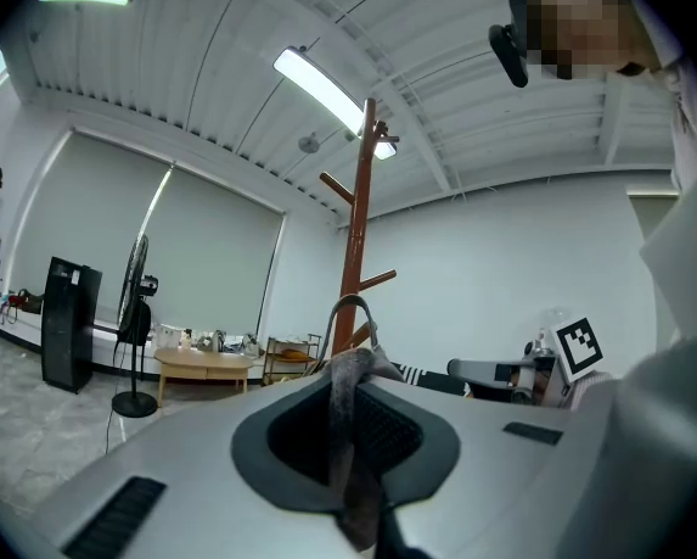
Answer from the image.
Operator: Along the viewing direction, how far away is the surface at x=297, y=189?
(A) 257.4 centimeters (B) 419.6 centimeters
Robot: A
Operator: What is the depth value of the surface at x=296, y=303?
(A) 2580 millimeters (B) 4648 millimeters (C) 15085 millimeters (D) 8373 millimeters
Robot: A
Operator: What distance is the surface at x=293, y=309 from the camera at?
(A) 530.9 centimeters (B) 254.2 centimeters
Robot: B
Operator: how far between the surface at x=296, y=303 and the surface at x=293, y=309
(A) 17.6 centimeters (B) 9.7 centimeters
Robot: B
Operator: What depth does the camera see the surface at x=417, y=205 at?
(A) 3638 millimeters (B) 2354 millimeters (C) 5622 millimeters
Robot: B
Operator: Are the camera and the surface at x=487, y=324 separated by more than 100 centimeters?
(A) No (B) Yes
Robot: B
